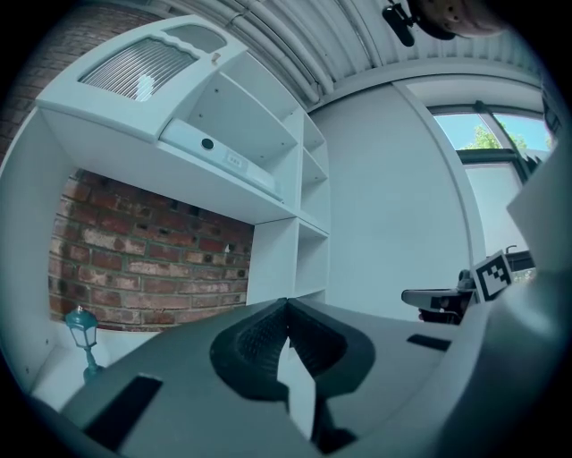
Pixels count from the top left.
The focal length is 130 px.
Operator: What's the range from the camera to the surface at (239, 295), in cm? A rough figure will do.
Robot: 60 cm.
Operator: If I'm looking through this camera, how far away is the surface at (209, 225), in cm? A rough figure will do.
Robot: The surface at (209, 225) sits about 53 cm away.
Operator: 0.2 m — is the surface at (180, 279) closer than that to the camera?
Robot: No.
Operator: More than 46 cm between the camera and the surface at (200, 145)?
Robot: No.
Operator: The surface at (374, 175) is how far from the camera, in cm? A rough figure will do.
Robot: Roughly 73 cm from the viewpoint.
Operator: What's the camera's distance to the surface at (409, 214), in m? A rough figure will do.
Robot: Its depth is about 0.56 m.
